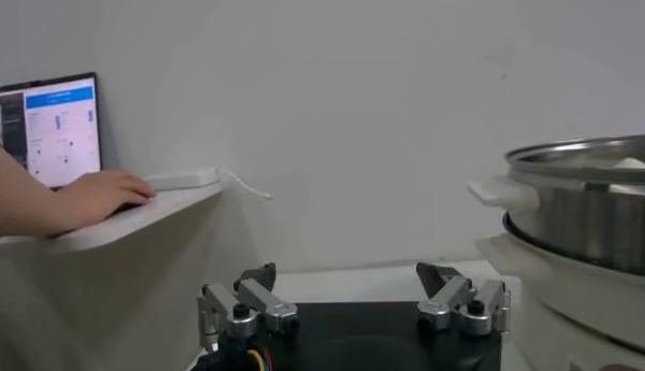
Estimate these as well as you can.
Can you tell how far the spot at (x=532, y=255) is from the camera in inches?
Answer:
12 inches
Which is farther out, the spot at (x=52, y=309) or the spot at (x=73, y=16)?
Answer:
the spot at (x=52, y=309)
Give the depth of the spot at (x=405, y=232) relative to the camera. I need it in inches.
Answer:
27 inches
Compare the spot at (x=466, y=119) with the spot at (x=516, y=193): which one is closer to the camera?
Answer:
the spot at (x=516, y=193)
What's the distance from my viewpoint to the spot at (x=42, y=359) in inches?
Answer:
36 inches
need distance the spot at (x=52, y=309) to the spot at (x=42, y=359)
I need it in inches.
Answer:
6 inches
